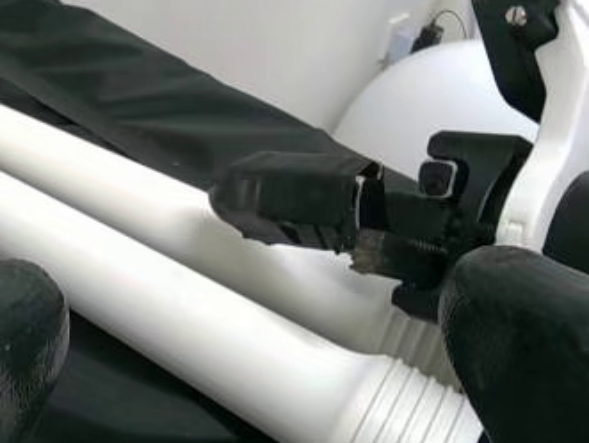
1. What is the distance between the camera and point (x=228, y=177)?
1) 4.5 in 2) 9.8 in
2
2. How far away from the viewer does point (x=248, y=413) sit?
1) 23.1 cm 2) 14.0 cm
1
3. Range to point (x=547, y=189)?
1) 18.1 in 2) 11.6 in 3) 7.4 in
3
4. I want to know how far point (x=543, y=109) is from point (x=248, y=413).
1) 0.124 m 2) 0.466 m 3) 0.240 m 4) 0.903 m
1
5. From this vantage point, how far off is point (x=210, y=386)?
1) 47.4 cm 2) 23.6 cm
2
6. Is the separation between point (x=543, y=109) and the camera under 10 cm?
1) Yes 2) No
2
